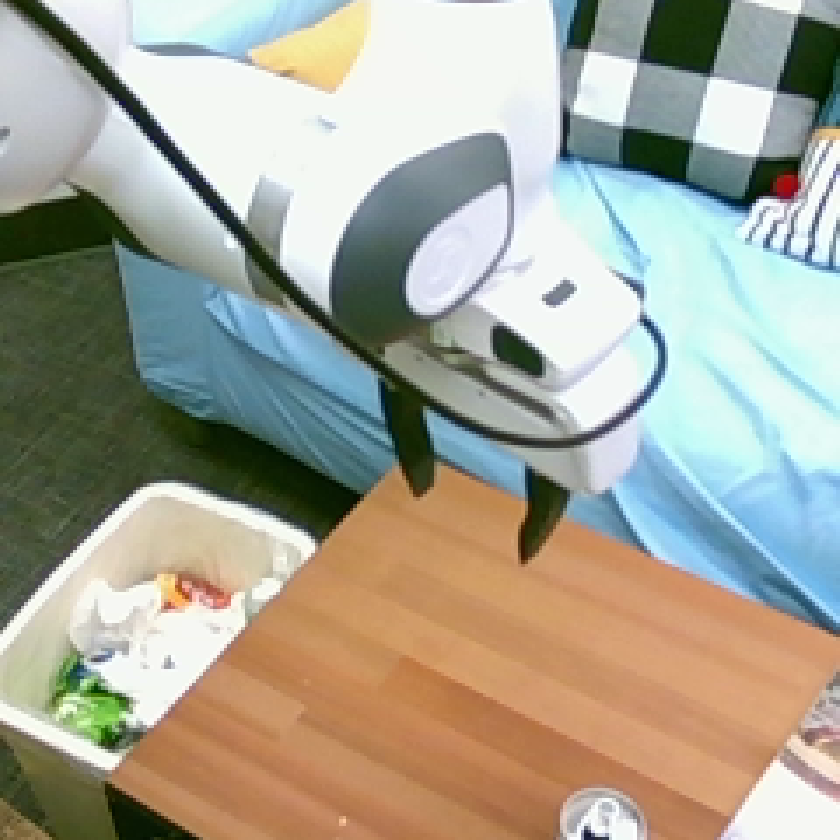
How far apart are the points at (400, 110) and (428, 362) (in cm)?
21.1
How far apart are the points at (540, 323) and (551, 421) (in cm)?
6.6
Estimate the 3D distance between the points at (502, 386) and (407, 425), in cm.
11.6
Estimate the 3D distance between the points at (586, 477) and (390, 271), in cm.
20.0
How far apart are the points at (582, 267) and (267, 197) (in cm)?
18.3
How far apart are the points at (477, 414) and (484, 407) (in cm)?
1.0
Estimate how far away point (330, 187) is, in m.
0.555
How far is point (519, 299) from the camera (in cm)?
66.4
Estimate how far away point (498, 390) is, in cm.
72.6
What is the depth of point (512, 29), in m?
0.575
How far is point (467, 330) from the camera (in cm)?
67.8
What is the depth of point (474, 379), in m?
0.736
